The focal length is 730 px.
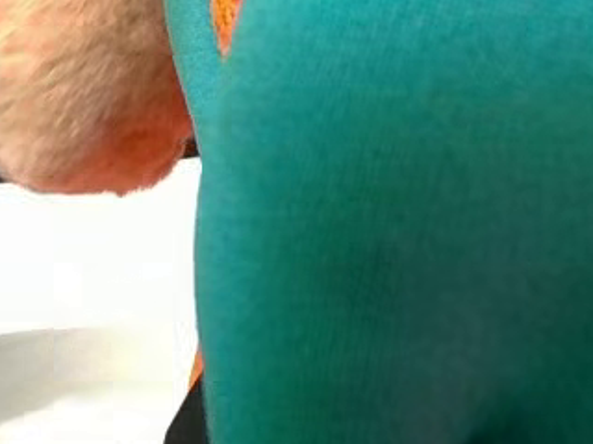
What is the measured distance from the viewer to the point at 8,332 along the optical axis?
47.3cm

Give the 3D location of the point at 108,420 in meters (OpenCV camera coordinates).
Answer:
(-0.103, 0.109, 0.395)

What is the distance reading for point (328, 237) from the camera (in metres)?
0.051

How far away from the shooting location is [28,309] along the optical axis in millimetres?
494

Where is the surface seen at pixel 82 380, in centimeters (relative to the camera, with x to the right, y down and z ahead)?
(-12.7, 9.4, 42.9)

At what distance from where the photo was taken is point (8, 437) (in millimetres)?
388

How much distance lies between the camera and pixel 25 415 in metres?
0.403

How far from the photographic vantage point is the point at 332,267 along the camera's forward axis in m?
0.051

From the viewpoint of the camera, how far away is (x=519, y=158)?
0.050 metres

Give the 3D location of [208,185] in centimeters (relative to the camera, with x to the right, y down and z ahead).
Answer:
(-0.7, -0.3, 5.5)

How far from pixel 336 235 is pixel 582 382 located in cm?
2.2

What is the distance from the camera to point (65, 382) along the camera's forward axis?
428mm

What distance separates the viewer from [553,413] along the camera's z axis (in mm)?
55

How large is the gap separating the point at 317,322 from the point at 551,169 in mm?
19
